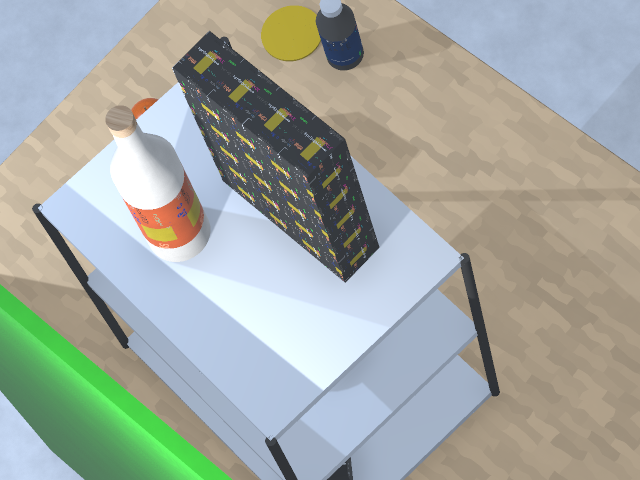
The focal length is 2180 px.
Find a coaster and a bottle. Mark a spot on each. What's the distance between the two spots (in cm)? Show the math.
Coaster: at (290, 33), depth ≈ 317.8 cm
Bottle: at (339, 35), depth ≈ 305.1 cm
Difference across the image ≈ 7.2 cm
Depth difference = 317.8 − 305.1 = 12.7 cm
Distance = √(difference across the image² + depth difference²) = √(7.2² + 12.7²) = 14.6 cm
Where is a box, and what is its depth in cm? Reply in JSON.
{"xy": [278, 155], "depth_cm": 226.4}
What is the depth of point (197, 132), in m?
2.614
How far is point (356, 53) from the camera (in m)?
3.117
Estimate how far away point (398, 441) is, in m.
2.895
